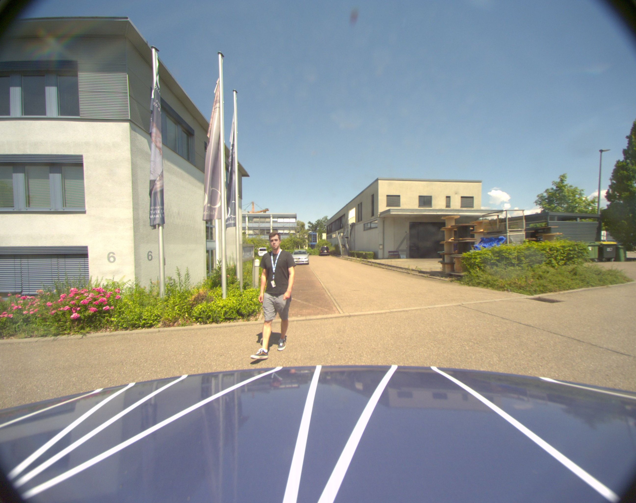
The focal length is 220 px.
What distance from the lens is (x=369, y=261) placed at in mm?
23532

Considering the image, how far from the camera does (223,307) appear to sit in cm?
548

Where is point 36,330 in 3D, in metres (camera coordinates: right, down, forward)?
(-5.76, 1.55, 4.55)

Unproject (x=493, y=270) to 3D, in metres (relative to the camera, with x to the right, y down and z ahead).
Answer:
(6.52, 0.63, 8.35)

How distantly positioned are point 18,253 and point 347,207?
3788cm

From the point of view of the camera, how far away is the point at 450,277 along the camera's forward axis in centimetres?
989

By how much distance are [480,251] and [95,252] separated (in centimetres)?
1426

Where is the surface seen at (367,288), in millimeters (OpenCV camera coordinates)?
(1910, 1379, 8856)

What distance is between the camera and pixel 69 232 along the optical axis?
312 inches

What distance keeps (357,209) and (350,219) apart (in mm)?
6168

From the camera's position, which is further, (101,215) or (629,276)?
(629,276)

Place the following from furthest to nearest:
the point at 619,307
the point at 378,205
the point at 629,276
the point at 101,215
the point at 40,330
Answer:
the point at 378,205 → the point at 629,276 → the point at 101,215 → the point at 619,307 → the point at 40,330

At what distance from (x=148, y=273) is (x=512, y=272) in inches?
549

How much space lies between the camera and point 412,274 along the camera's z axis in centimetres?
1274

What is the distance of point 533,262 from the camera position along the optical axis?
8515mm

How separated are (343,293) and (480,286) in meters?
4.83

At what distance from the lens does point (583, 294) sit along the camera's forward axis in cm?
677

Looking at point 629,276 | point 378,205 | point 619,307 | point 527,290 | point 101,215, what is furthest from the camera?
point 378,205

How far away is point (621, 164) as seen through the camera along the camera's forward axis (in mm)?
14993

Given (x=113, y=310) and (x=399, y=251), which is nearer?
(x=113, y=310)

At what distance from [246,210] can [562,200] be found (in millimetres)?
60667

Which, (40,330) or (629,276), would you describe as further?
(629,276)

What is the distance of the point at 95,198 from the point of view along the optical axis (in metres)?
7.86
